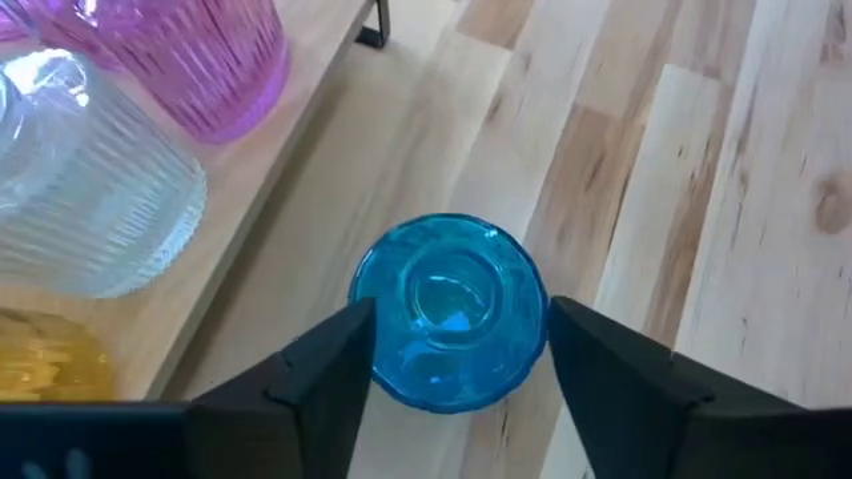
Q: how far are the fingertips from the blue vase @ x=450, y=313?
0.006 metres.
